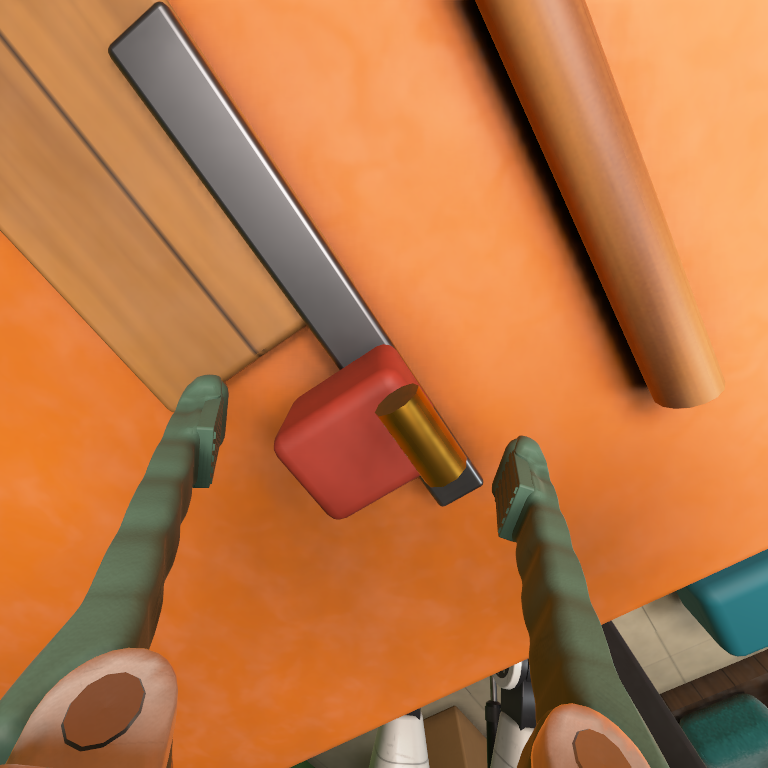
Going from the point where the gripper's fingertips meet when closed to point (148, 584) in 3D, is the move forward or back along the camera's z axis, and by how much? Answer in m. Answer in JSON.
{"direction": "back", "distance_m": 0.099}

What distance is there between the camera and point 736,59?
0.19 m

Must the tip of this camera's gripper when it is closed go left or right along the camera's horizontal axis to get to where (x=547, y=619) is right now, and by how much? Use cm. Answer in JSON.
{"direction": "right", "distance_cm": 4.8}

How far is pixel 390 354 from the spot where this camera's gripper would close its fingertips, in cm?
4.3

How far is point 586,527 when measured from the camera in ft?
0.93

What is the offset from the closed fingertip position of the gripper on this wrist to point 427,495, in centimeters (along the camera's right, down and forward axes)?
(3.9, 5.5, 9.6)

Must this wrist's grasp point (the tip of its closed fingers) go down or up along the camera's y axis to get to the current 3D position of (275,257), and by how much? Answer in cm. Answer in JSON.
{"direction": "up", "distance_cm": 9.1}

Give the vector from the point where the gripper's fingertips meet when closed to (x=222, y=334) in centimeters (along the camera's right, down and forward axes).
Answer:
(-8.5, -5.3, 4.1)

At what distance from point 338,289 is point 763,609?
4.840 ft

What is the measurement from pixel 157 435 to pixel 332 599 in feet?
0.60

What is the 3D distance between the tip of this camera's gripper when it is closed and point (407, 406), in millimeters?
70

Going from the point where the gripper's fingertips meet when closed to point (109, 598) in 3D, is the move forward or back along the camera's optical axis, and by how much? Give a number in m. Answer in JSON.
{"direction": "back", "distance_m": 0.105}

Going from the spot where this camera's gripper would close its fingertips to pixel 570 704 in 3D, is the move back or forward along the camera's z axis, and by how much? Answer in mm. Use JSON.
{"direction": "back", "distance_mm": 107}

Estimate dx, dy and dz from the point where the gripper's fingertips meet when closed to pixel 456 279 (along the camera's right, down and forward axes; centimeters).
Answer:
(5.0, -8.6, 4.6)

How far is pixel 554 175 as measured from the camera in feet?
0.63

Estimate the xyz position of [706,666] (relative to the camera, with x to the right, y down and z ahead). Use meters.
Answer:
(1.204, 1.055, 1.412)

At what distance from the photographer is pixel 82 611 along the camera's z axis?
6.7 centimetres

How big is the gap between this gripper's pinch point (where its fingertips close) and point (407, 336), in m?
0.08

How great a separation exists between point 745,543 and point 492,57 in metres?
0.38

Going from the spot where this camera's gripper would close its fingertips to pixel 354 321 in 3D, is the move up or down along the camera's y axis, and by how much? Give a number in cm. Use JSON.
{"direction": "up", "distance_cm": 5.9}
